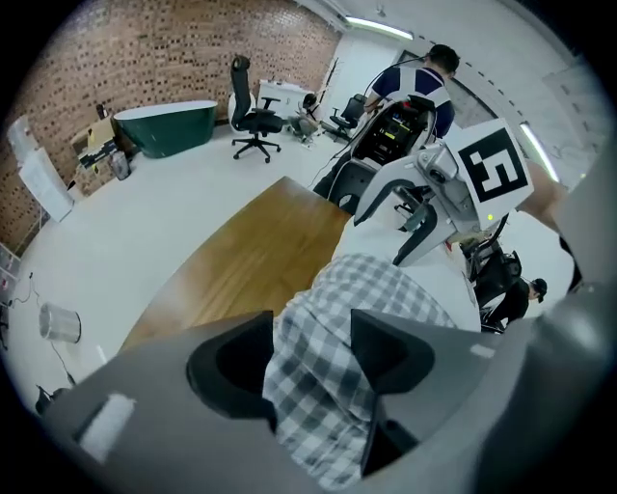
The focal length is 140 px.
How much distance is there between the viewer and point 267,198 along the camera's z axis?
379mm

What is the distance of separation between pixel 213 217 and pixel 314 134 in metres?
2.83

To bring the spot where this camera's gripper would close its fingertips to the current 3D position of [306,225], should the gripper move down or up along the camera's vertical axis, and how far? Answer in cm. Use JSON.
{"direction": "up", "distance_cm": 9.2}

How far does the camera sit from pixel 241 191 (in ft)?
4.27

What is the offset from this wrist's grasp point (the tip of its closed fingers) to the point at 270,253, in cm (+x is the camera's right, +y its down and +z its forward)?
(-9.3, -2.7, 19.0)

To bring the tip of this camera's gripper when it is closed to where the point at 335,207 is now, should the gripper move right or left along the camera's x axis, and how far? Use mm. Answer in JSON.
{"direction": "right", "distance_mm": 64}

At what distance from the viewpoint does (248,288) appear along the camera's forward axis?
9.83 inches

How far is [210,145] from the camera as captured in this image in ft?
5.05

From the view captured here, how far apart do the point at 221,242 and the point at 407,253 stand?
0.33 meters

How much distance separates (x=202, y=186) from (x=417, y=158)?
162.9 centimetres

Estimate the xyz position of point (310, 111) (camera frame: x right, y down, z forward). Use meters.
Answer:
(-0.006, -2.246, 2.057)

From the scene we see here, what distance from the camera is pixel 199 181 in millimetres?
1195

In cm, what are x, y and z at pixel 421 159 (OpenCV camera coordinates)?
(11.8, -8.7, 12.3)

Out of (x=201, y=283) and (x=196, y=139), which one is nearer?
(x=201, y=283)

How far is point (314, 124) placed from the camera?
2.19m

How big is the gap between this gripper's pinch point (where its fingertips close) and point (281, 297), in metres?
0.17

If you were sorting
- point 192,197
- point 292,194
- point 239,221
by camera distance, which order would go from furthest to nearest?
1. point 192,197
2. point 292,194
3. point 239,221

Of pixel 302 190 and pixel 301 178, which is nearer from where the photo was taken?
pixel 302 190

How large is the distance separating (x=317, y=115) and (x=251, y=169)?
68.19 inches

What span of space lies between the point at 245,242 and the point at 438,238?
0.32 meters

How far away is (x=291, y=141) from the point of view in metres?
2.23

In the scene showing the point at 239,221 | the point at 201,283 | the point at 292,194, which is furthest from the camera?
the point at 292,194

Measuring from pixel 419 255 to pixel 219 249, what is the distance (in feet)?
1.11

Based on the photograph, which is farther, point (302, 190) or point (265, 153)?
point (265, 153)

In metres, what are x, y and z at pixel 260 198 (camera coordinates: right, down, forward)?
(-0.135, -0.114, 0.374)

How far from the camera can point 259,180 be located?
145.5 centimetres

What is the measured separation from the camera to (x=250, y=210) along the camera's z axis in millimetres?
341
